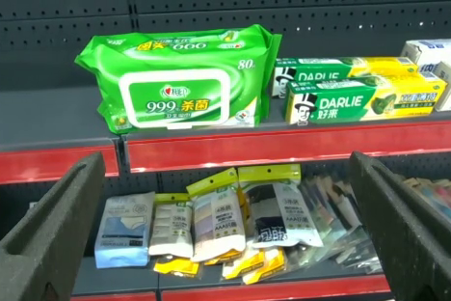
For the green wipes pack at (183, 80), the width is 104 millimetres.
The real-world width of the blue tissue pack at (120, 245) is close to 118 millimetres.
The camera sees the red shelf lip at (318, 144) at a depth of 405 millimetres.
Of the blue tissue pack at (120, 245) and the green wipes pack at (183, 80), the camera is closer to the green wipes pack.
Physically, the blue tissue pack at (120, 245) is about 174 millimetres in length.
